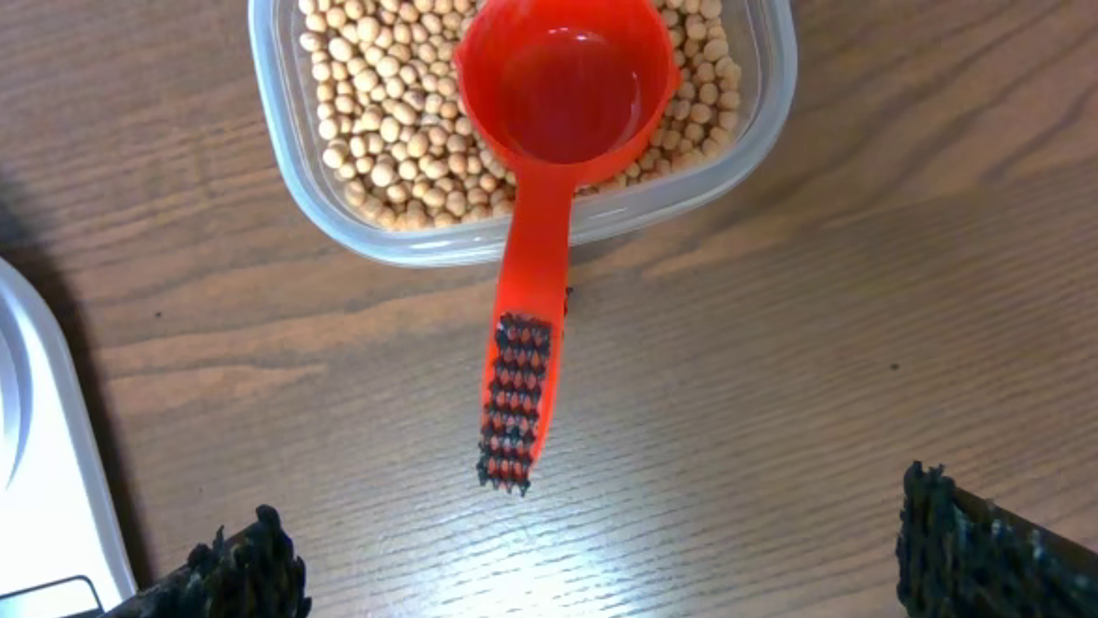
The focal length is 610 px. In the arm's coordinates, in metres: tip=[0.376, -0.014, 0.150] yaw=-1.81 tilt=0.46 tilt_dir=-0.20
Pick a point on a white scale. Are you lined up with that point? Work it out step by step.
White scale: at (56, 568)
Spot straight below the gripper: (586, 428)
Gap right in the image ≈ -0.211 m
Gap up in the image ≈ -0.055 m
Image right, in the arm's axes = (cos(yaw), sin(yaw)) = (cos(-1.81), sin(-1.81)) = (-0.237, -0.972)
Image up, in the arm's axes = (-sin(yaw), cos(yaw)) = (0.972, -0.237)
Move = gap right * image right + gap up * image up = -0.211 * (-0.237, -0.972) + (-0.055) * (0.972, -0.237) = (-0.003, 0.218) m
Target = tip + move = (0.376, -0.014) + (-0.003, 0.218) = (0.373, 0.204) m
Length of the move = sqrt((-0.003)^2 + 0.218^2) = 0.218 m
Lined up (within 0.02 m)? 0.218 >= 0.02, so no
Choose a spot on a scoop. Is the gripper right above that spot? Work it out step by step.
Scoop: at (568, 73)
Spot straight below the gripper: (586, 428)
Gap right in the image ≈ -0.006 m
Gap up in the image ≈ 0.126 m
Image right, in the arm's axes = (cos(yaw), sin(yaw)) = (cos(-1.81), sin(-1.81)) = (-0.237, -0.972)
Image up, in the arm's axes = (-sin(yaw), cos(yaw)) = (0.972, -0.237)
Move = gap right * image right + gap up * image up = -0.006 * (-0.237, -0.972) + 0.126 * (0.972, -0.237) = (0.124, -0.024) m
Target = tip + move = (0.376, -0.014) + (0.124, -0.024) = (0.500, -0.038) m
Length of the move = sqrt(0.124^2 + (-0.024)^2) = 0.126 m
Lined up (within 0.02 m)? 0.126 >= 0.02, so no
